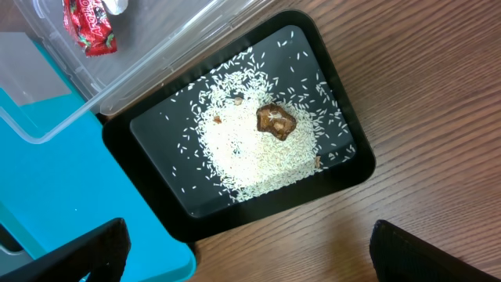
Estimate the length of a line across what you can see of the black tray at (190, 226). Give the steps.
Real size ≈ 19.7 cm
Edge pixels: (198, 65), (287, 208)
Size in pixels = √((287 − 198)² + (208 − 65)²) = 168 px
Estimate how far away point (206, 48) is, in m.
0.282
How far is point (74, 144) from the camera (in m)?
0.362
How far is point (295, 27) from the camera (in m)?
0.258
